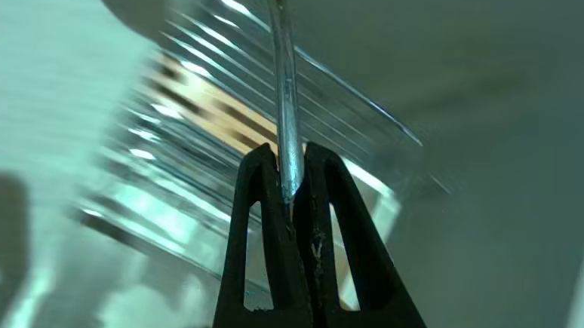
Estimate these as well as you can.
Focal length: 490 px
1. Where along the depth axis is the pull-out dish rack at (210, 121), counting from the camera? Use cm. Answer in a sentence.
Looking through the camera, the pull-out dish rack at (210, 121) is about 46.5cm away.
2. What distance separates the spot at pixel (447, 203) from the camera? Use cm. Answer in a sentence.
Along the camera's viewing axis, the spot at pixel (447, 203) is 53.4cm out.
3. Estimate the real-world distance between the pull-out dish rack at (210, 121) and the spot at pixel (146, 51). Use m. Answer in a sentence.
The distance separating the pull-out dish rack at (210, 121) and the spot at pixel (146, 51) is roughly 0.086m.
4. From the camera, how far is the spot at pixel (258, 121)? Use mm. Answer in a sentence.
The spot at pixel (258, 121) is at a depth of 482mm.
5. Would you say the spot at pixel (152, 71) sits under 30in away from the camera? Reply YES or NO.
YES
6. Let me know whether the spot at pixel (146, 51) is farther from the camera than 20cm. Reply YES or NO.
YES
